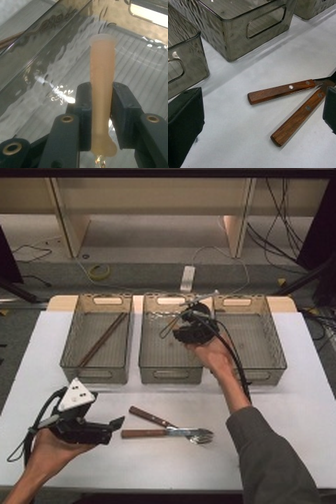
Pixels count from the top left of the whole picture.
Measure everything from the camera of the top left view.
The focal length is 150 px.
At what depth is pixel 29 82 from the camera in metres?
0.175

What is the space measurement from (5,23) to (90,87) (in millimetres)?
299

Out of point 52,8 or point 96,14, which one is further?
point 96,14

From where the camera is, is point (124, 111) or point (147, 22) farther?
point (147, 22)

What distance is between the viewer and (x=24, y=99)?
183 millimetres

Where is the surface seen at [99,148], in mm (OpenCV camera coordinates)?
(8, 36, 85)

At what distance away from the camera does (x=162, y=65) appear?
0.228 meters

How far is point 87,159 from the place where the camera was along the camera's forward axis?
179 mm

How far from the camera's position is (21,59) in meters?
0.191

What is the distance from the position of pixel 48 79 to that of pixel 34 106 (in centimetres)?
4.2

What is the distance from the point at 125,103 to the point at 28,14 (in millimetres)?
315

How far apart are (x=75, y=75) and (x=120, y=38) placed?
0.103 meters

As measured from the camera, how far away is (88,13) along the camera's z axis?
0.697 feet

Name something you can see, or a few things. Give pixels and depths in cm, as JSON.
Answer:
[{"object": "pale peach handle", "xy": [102, 94], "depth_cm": 8.6}]

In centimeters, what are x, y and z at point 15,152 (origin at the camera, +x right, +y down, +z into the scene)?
(-2.4, 2.4, 5.5)

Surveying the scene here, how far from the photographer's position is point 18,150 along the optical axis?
0.055 meters

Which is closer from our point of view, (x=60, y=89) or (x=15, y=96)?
(x=15, y=96)

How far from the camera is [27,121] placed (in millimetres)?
208
